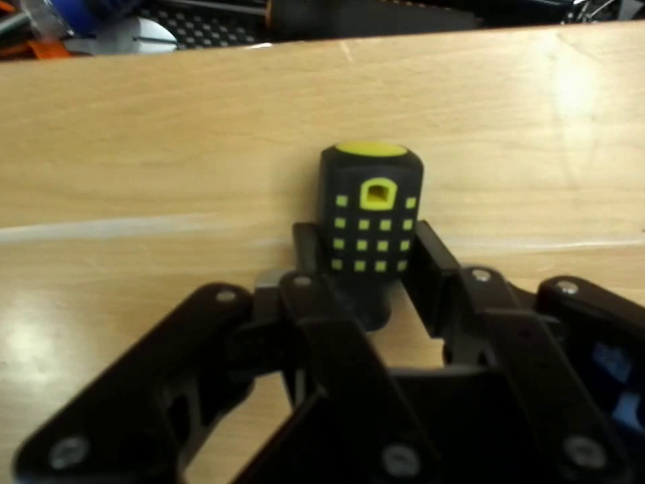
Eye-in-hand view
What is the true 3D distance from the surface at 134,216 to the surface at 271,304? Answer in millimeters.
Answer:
88 mm
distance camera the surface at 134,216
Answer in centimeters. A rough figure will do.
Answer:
18 cm
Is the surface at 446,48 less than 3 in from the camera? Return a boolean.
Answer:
False
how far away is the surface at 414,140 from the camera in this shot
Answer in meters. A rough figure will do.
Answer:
0.17 m
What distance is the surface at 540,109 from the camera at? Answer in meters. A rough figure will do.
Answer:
0.17 m
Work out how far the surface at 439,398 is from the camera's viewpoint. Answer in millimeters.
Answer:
88 mm
